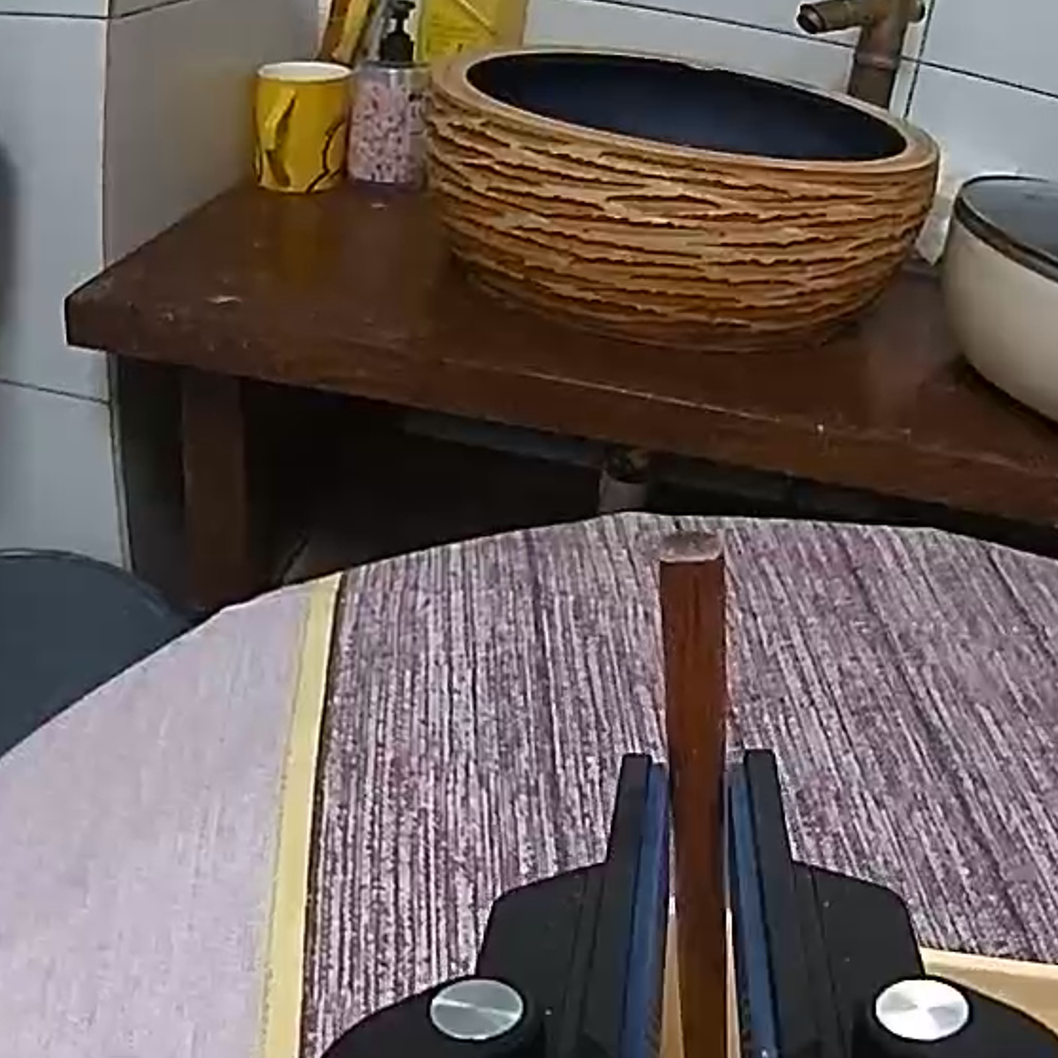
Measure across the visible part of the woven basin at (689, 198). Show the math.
Physical size ≈ 34.2 cm
Opposite edges: (427, 163), (915, 245)
Size in the image = √((915 - 427)² + (245 - 163)²) = 495 px
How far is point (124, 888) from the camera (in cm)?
32.6
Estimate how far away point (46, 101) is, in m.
0.706
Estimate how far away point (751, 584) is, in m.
0.548
